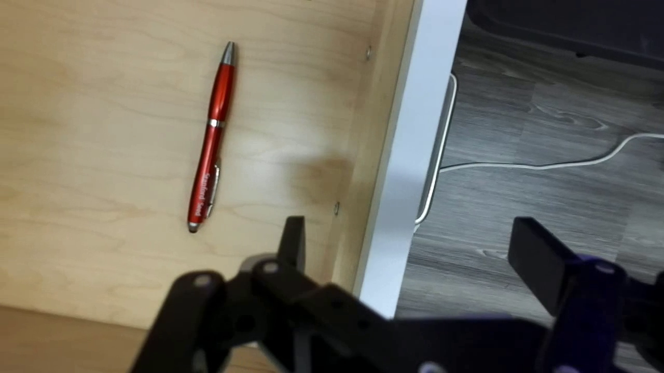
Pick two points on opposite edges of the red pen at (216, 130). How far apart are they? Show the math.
True span ≈ 13.5 cm
Endpoints: (196, 231), (234, 43)
Span in the image = √((234 - 196)² + (231 - 43)²) = 192 px
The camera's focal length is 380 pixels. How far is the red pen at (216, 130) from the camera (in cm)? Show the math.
Depth = focal length · true span / span in the image = 380 · 13.5 / 192 = 26.7 cm
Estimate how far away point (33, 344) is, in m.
0.258
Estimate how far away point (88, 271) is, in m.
0.283
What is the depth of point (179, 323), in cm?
9.1
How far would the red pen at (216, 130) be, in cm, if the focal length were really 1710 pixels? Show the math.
Depth = focal length · true span / span in the image = 1710 · 13.5 / 192 = 120.2 cm
